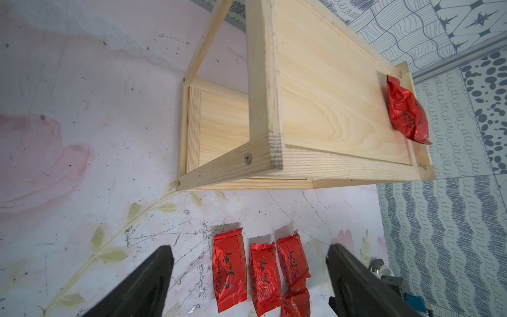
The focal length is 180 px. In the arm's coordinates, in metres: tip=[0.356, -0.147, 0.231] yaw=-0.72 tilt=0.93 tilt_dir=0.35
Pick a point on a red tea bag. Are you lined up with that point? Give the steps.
Red tea bag: pixel (229, 261)
Where the gripper would land if lowered straight down: (174, 231)
Error right in the image ≈ 0.084 m
Error up in the image ≈ -0.043 m
Image right, in the arm's axes = (cos(yaw), sin(yaw)) = (cos(-0.72), sin(-0.72)) = (0.752, -0.659)
Image up, in the arm's axes = (-sin(yaw), cos(yaw)) = (0.659, 0.752)
Move = error right · image right + error up · image up = 0.084 · (0.752, -0.659) + (-0.043) · (0.659, 0.752) = (0.035, -0.088) m
Target = tip + move = (0.356, -0.147) + (0.035, -0.088) = (0.391, -0.235) m
Length of the move = √(0.035² + (-0.088)²) = 0.095 m
Lined up (within 0.02 m)? 0.095 ≥ 0.02, so no
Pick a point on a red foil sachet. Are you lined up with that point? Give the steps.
Red foil sachet: pixel (407, 115)
Where the gripper would land if lowered straight down: (174, 231)
Error right in the image ≈ 0.231 m
Error up in the image ≈ 0.136 m
Image right, in the arm's axes = (cos(yaw), sin(yaw)) = (cos(-0.72), sin(-0.72)) = (0.752, -0.659)
Image up, in the arm's axes = (-sin(yaw), cos(yaw)) = (0.659, 0.752)
Move = error right · image right + error up · image up = 0.231 · (0.752, -0.659) + 0.136 · (0.659, 0.752) = (0.263, -0.050) m
Target = tip + move = (0.356, -0.147) + (0.263, -0.050) = (0.619, -0.197) m
Length of the move = √(0.263² + (-0.050)²) = 0.268 m
Lined up (within 0.02 m)? 0.268 ≥ 0.02, so no
